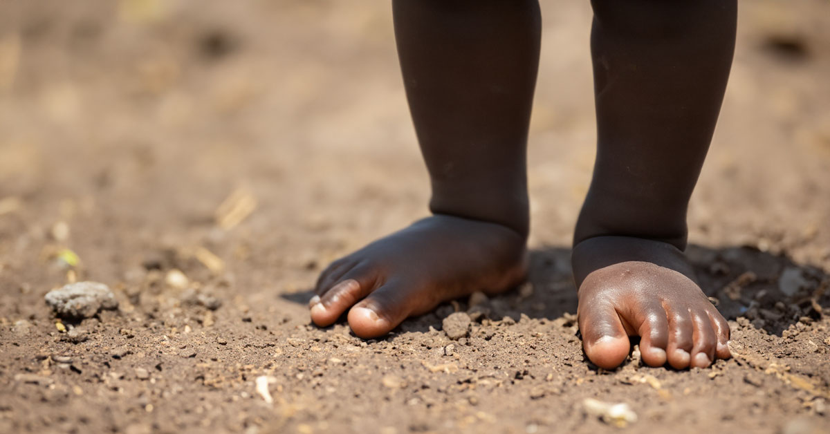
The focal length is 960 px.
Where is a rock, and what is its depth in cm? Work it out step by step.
Pixel: (80, 300)
Edge pixels: (46, 302), (115, 297)
Size in pixels = √((115 - 46)² + (302 - 297)²) = 69 px
True size ≈ 3.6 cm
Distance = focal length · true size / size in pixels = 960 · 3.6 / 69 = 50.1 cm
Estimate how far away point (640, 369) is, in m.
0.443
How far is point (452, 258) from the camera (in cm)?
53.3
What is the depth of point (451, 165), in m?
0.548
